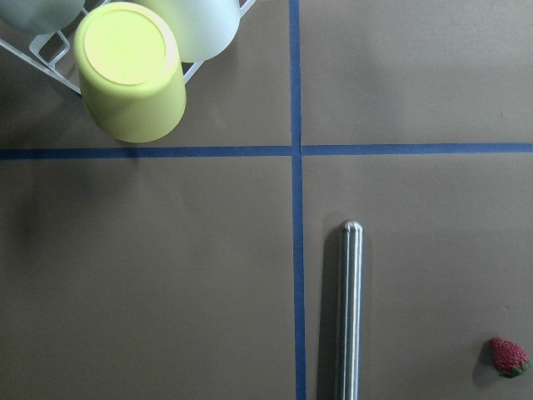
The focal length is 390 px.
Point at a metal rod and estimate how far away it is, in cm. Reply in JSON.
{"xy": [351, 239], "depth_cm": 36.0}
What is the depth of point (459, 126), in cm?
38.0
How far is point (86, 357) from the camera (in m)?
0.37
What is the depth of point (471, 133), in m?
0.38
